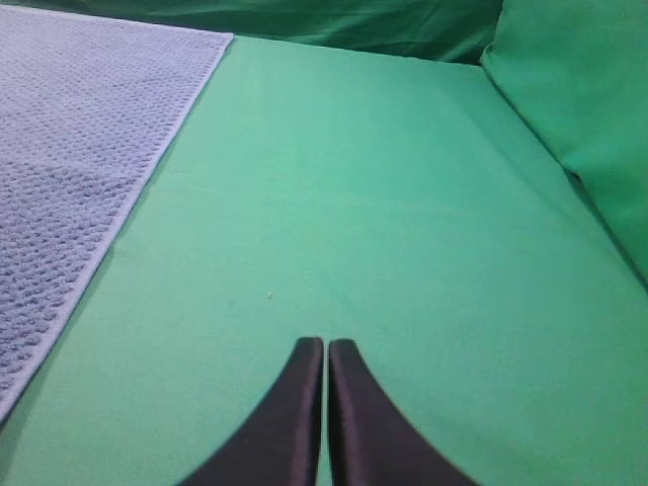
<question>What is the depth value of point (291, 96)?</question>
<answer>approx. 52.8 centimetres</answer>
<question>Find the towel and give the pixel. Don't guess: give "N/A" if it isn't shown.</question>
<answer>(71, 163)</answer>
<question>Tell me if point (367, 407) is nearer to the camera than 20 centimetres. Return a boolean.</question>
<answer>true</answer>
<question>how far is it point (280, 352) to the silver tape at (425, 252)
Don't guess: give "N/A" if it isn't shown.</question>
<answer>N/A</answer>
